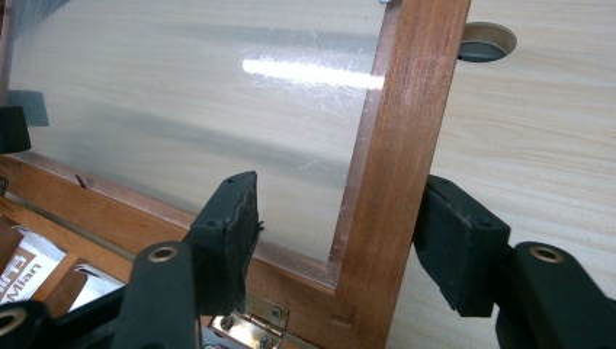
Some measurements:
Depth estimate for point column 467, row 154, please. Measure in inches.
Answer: The depth is 7.1 in.
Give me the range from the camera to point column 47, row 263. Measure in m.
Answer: 0.154 m, roughly.
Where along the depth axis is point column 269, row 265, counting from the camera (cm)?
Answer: Roughly 9.9 cm.
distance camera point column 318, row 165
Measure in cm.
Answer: The depth is 19.8 cm.
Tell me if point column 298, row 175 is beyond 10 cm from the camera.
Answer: yep
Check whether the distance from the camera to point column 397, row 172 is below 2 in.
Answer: nope
